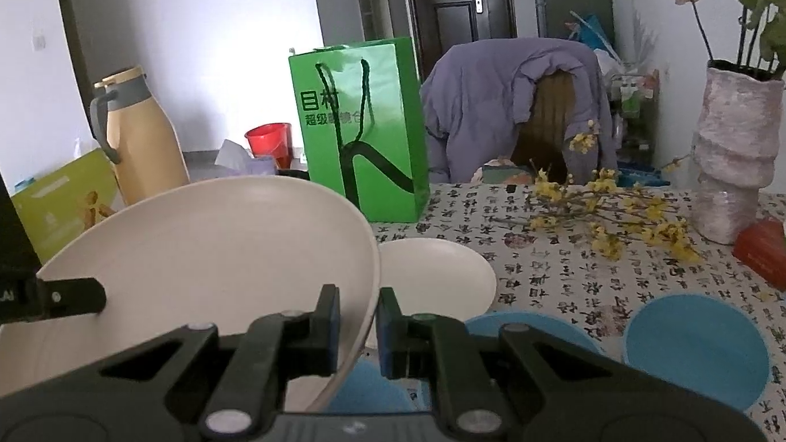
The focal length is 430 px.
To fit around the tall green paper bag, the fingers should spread 19.5 cm.
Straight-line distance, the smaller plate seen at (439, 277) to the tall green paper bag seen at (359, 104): 27.7 cm.
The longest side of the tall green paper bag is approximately 28.4 cm.
